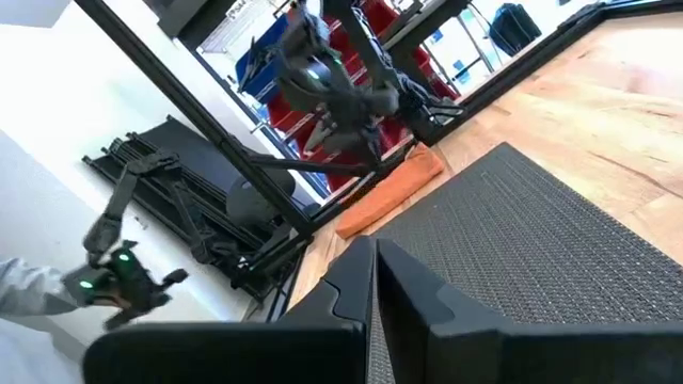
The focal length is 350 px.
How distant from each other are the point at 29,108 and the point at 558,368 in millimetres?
2624

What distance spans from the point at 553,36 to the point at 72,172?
2.316 metres

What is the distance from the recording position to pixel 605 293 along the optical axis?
9.59 inches

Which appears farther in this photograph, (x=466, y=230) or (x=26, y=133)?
(x=26, y=133)

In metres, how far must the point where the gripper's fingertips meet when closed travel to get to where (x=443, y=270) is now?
0.304

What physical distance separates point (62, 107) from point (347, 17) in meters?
2.194

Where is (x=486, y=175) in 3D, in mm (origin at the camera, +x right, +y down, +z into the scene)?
(206, -25, 485)

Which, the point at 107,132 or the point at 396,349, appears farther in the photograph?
the point at 107,132

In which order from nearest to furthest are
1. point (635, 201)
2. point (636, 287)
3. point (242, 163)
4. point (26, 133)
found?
point (636, 287)
point (635, 201)
point (242, 163)
point (26, 133)

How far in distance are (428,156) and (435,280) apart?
599 millimetres

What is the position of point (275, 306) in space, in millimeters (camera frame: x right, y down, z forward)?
(-119, 210, 637)

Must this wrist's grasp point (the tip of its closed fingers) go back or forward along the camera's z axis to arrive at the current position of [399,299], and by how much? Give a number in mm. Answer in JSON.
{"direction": "back", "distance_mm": 37}

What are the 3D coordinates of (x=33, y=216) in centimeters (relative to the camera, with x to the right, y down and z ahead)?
(-171.3, 12.8, 190.4)

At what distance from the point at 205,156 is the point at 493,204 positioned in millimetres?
2391

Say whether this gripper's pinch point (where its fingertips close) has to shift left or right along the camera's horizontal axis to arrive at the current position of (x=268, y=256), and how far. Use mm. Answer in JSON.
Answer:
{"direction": "left", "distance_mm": 200}

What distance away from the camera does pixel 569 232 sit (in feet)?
1.012

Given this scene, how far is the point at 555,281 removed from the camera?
279 mm

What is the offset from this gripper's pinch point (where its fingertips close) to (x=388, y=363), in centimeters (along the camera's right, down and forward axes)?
(3.7, 14.6, 22.3)

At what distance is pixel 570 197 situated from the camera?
340 mm

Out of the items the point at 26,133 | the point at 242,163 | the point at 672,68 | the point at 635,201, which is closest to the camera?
the point at 635,201

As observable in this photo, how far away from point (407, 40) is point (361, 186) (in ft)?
1.655

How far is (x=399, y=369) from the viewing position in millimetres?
76

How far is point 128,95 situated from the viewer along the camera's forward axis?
2408 millimetres

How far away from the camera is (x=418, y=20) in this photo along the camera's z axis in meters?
0.985

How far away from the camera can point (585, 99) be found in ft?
1.514

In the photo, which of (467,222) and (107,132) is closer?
(467,222)

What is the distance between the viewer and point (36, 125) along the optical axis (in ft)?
6.238
